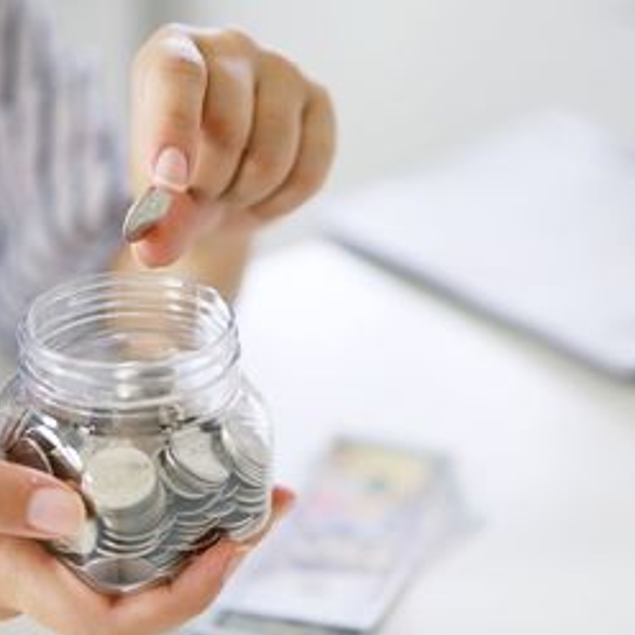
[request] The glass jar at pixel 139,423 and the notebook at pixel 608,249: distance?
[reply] Roughly 417 mm
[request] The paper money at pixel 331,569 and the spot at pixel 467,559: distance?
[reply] Roughly 47 mm
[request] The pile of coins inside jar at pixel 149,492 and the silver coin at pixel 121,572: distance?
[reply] Roughly 29 mm
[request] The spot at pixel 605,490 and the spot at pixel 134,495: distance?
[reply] Roughly 259 mm
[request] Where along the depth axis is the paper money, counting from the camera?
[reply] Roughly 739 mm
